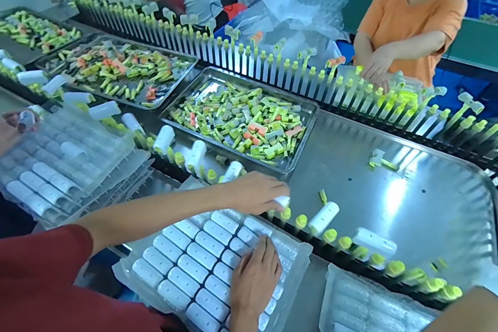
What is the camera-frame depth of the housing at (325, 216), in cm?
54.8
